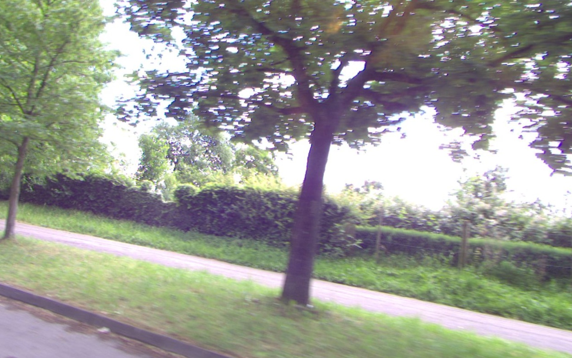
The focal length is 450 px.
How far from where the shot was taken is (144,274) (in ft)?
24.7

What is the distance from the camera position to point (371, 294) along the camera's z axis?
36.9 feet

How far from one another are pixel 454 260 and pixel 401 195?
6.59m

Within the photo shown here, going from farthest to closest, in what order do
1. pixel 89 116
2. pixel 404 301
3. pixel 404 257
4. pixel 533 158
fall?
1. pixel 404 257
2. pixel 404 301
3. pixel 89 116
4. pixel 533 158

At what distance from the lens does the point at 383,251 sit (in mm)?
14022

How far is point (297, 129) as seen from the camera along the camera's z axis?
32.6 ft

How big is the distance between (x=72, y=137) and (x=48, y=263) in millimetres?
3863

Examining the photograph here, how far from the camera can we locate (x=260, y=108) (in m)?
7.74

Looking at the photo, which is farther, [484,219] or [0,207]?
[0,207]

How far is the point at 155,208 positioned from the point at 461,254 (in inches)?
447

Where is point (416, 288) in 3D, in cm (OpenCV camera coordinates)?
(340, 277, 1208)

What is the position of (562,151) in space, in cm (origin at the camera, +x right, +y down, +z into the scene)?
(388, -35, 686)

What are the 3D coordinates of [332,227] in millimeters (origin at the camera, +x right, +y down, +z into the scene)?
(1454, 1467, 14369)

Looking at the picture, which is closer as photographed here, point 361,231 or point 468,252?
point 468,252

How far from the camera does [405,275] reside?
12657 mm

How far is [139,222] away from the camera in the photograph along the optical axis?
727 inches

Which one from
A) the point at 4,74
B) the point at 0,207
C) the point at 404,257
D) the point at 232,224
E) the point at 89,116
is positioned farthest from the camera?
the point at 0,207

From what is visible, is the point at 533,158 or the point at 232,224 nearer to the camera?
the point at 533,158

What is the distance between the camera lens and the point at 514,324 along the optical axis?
10011 millimetres

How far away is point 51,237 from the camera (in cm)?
1309

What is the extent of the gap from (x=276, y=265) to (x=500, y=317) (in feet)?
19.4

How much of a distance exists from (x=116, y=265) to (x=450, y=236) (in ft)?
34.4

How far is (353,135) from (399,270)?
260 inches
